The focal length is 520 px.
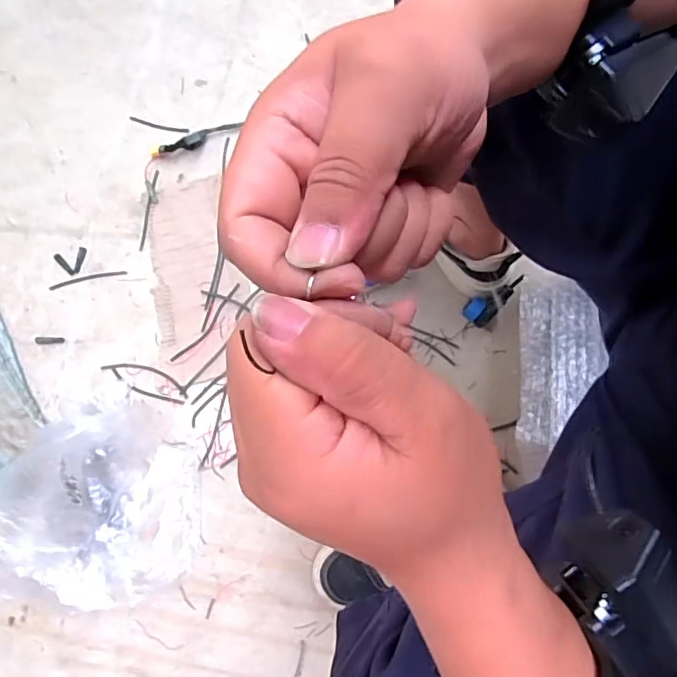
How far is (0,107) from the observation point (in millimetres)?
836

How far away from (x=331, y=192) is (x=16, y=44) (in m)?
0.98

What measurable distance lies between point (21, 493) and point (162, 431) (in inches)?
7.15

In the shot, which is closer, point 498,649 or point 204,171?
point 498,649

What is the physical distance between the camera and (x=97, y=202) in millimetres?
799

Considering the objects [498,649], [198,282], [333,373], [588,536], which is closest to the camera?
[333,373]

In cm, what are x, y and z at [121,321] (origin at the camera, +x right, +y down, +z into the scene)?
(-31.6, -2.5, 76.2)

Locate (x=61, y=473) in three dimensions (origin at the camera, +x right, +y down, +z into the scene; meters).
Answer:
(-0.328, 0.159, 0.619)

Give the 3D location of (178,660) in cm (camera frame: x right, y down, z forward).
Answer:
(-21.0, 42.2, 68.7)

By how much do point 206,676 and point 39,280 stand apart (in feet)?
1.97

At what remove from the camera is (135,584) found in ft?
2.20

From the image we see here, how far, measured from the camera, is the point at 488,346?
74.7 centimetres

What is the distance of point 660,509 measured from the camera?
33.0 centimetres

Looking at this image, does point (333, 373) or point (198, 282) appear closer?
point (333, 373)

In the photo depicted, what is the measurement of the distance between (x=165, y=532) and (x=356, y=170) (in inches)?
26.50

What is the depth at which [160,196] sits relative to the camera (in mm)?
792

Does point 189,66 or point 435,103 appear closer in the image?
point 435,103

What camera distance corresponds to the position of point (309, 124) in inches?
6.28

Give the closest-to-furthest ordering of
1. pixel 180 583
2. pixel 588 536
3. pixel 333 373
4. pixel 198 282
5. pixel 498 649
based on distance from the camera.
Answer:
pixel 333 373 < pixel 498 649 < pixel 588 536 < pixel 180 583 < pixel 198 282

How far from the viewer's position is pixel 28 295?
0.78 metres

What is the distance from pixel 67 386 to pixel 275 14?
671 millimetres

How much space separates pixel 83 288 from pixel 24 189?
197 millimetres

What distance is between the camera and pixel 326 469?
135 millimetres
